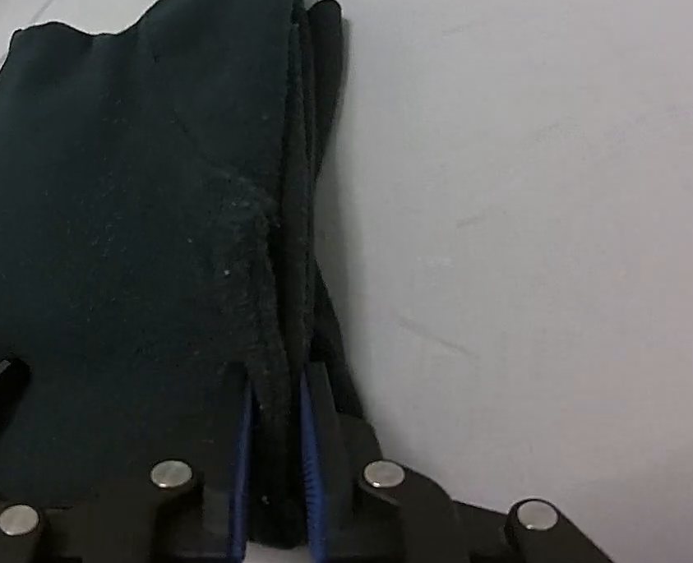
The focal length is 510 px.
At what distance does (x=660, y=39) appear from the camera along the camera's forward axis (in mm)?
147

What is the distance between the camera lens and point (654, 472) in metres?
0.107

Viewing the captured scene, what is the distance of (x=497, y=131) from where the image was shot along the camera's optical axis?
16.6cm

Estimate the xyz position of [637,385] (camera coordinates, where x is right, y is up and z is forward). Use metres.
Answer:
(0.080, -0.029, 0.118)

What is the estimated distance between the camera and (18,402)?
186mm

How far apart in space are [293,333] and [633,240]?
4.10 inches

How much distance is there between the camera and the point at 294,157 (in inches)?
6.54

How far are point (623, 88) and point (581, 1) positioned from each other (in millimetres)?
53

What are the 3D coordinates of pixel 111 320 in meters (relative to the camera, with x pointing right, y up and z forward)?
(-0.091, -0.016, 0.180)

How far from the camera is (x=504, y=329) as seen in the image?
141 mm

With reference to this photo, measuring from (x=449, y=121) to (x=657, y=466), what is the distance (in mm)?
136

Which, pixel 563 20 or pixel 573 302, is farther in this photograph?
pixel 563 20

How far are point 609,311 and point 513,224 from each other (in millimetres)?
41

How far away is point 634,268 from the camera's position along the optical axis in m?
0.129

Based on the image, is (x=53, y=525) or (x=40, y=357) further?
(x=40, y=357)

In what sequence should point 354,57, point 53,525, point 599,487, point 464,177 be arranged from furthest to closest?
point 354,57
point 464,177
point 599,487
point 53,525

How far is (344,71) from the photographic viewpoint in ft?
0.695

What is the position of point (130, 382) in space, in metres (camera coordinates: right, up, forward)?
(-0.079, -0.039, 0.170)

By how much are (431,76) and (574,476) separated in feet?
0.506

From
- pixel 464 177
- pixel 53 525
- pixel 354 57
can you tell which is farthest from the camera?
pixel 354 57

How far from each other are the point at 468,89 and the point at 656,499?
15.4cm

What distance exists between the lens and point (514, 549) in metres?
0.073
